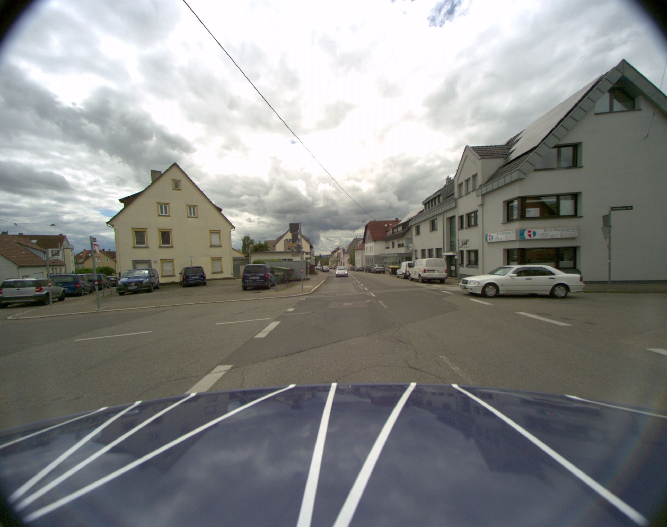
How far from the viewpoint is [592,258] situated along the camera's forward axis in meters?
13.1

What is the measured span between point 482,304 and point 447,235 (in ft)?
52.6

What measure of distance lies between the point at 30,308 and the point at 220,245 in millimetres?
14957

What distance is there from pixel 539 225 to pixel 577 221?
193 centimetres

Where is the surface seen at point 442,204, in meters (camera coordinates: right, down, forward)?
(10.96, -6.22, 23.76)

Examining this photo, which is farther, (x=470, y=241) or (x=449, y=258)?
(x=449, y=258)

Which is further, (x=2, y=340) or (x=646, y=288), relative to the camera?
(x=646, y=288)

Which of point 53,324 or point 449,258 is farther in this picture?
point 449,258

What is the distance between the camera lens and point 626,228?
42.1ft

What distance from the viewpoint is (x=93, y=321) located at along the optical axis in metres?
8.69

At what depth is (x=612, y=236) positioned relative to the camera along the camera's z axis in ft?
42.4

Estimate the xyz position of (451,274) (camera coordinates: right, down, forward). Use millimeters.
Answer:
(11489, 783, 23040)

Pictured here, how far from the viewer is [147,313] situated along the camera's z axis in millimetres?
9978

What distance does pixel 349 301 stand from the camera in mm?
10156

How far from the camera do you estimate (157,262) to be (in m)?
23.4

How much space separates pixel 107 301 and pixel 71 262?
232 ft

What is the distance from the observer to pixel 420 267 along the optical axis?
1872 cm

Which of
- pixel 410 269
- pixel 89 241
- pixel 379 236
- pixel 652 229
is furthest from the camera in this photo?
pixel 379 236

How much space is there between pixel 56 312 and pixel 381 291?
51.8 feet

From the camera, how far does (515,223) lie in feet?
45.5

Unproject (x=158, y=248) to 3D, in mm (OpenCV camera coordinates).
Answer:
(-17625, -1805, 23459)

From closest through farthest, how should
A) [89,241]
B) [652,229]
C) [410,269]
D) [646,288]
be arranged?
[89,241]
[646,288]
[652,229]
[410,269]

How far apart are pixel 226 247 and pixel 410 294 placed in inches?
898
